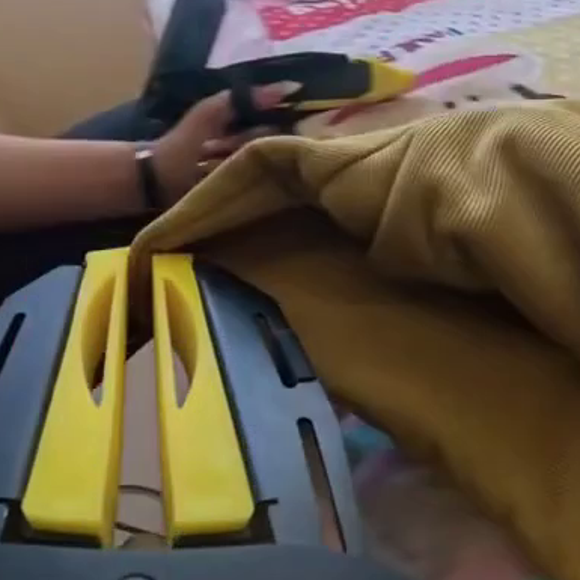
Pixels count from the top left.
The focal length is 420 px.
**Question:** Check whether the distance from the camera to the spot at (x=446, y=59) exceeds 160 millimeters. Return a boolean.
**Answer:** true

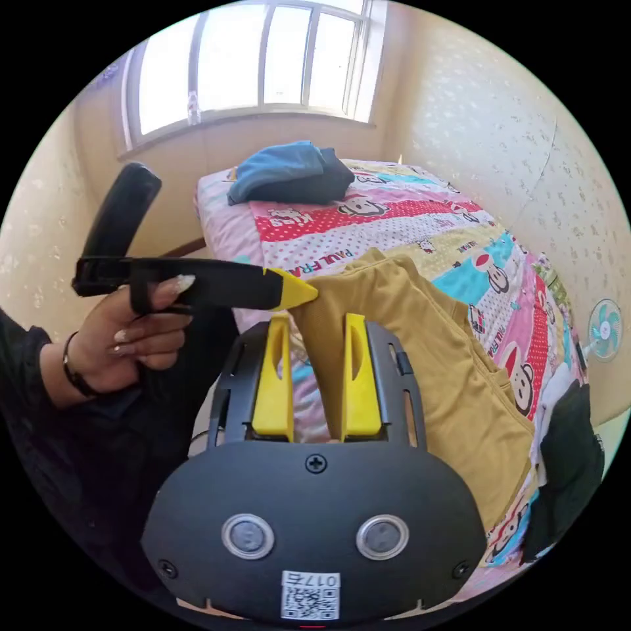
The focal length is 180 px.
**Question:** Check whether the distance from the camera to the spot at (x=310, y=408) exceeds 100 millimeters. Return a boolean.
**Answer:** true

